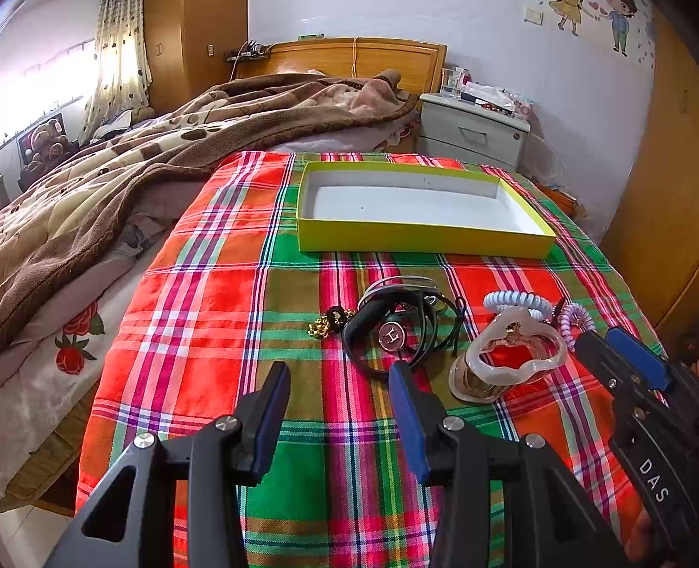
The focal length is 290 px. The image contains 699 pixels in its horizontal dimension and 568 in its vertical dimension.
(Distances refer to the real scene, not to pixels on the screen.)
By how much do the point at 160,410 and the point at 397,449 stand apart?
0.471 ft

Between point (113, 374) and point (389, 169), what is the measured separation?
369mm

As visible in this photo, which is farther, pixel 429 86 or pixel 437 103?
pixel 429 86

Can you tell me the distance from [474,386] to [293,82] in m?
1.506

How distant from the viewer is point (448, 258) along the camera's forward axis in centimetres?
26.0

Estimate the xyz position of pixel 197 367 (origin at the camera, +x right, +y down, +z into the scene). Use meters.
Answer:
(-0.099, 0.054, 0.162)

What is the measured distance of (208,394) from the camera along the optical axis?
149mm

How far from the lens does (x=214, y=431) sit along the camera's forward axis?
6.8 centimetres

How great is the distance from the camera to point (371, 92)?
0.827 m

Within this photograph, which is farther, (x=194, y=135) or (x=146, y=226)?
(x=194, y=135)

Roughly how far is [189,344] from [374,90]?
0.997 meters

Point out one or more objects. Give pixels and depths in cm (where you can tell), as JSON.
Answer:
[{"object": "brown blanket", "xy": [111, 184], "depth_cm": 45.6}, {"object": "white nightstand", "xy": [474, 131], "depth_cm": 81.5}, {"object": "empty yellow-green box", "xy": [423, 244], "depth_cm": 25.3}, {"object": "round pendant", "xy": [391, 335], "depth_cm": 18.2}, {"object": "clear wavy bangle", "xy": [514, 351]}, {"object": "pale blue coil tie", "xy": [518, 300]}]

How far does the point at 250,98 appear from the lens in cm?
106.6

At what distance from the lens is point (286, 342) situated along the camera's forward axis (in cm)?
18.4

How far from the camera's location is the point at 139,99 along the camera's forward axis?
149.6cm

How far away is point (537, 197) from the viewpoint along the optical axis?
40.7 cm

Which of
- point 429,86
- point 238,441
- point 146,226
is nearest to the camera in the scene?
point 238,441

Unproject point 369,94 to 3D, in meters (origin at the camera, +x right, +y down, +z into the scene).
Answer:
(0.074, -0.655, 0.826)
